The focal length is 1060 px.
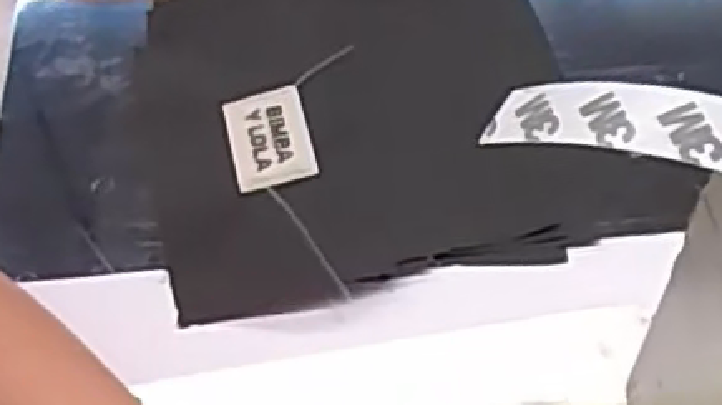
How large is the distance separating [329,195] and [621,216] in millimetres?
126

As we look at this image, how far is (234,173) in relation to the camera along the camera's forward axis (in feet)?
1.522

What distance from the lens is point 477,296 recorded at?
1.458 ft

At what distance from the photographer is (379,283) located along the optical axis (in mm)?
441

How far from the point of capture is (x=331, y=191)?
0.459 m

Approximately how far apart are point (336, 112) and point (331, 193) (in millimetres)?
39

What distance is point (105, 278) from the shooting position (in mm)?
447

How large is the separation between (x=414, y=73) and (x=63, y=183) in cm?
16.4

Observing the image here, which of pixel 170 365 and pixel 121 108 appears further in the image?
pixel 121 108

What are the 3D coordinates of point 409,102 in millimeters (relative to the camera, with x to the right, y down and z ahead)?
(22, -45, 478)

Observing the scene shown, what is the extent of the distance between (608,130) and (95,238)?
0.310 meters

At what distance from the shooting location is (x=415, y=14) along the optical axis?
0.523 meters

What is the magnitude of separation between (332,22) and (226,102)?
0.068 metres

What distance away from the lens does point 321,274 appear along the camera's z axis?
440 millimetres

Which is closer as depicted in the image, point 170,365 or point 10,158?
point 170,365

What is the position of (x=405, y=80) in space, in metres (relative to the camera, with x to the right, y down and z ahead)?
(0.021, -0.056, 0.486)

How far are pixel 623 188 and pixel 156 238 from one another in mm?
200

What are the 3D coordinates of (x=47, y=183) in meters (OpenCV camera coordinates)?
(-0.138, -0.009, 0.470)

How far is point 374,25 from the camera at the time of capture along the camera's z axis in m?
0.513

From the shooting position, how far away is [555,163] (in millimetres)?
462
